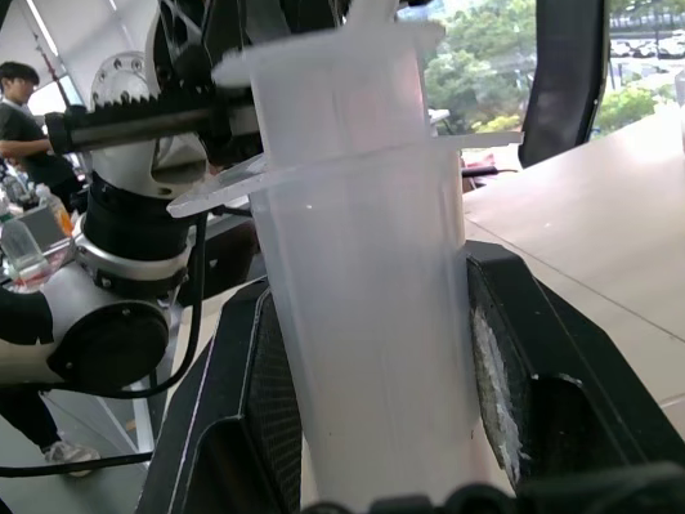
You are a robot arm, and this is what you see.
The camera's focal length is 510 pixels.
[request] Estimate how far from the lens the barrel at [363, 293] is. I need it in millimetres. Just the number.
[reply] 77
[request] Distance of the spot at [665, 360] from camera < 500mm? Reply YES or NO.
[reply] YES
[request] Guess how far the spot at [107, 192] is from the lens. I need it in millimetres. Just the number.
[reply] 258
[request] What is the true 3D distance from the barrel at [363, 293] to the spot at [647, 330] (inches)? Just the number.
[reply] 14
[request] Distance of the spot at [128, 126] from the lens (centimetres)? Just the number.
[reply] 12
